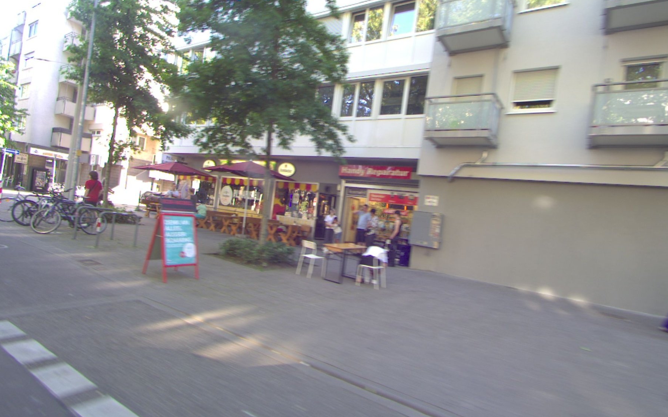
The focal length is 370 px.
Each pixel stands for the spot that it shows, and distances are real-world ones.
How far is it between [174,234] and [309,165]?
9.67m

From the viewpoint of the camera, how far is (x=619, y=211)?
346 inches

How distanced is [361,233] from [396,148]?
10.6ft

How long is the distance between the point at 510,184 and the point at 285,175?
935 centimetres

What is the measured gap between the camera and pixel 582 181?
9069 mm

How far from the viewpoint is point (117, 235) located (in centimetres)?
1090

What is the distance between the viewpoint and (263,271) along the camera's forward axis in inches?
327

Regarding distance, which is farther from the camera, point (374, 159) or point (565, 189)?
point (374, 159)

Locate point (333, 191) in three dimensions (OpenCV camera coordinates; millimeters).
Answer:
(-32, -666, 14913)

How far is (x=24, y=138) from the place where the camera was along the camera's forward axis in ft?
108

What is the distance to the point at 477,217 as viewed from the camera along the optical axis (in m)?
10.7

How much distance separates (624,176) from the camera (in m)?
8.63

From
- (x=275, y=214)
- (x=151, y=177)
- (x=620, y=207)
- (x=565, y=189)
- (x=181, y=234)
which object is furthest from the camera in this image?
(x=151, y=177)

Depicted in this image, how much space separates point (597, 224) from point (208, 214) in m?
14.3

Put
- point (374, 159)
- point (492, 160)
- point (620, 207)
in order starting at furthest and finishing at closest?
point (374, 159) > point (492, 160) > point (620, 207)

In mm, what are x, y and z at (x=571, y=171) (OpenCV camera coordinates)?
(6011, -897, 9237)

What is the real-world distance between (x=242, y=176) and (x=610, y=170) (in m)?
13.4

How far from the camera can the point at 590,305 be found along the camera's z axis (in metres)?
8.75

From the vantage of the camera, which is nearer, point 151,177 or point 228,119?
point 228,119

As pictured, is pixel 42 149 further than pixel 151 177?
No

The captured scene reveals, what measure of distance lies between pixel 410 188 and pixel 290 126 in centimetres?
597

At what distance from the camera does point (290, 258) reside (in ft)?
35.3

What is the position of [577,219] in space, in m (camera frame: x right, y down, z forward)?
(6.22, 0.28, 9.27)
